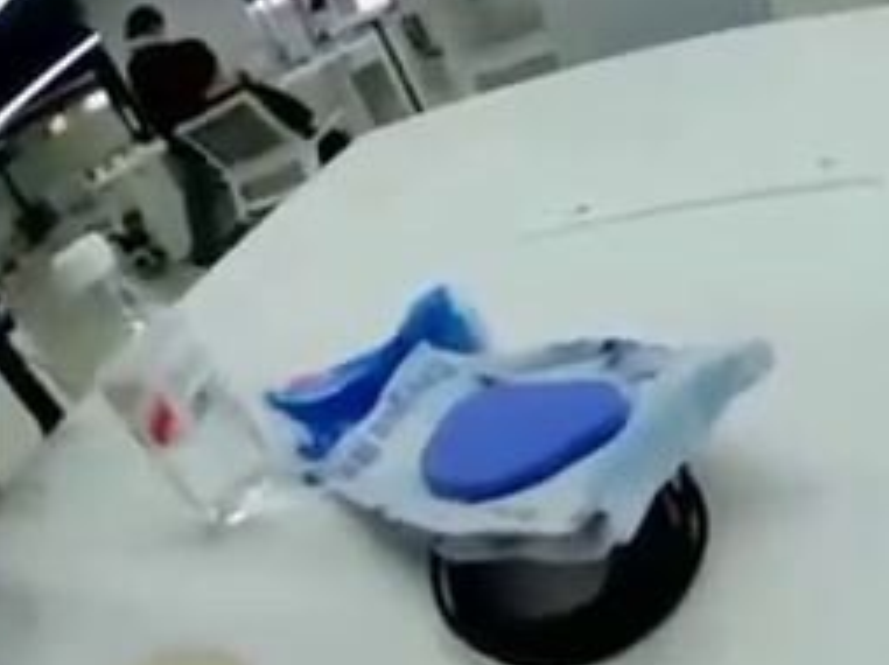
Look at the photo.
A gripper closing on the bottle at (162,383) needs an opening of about 56 mm.
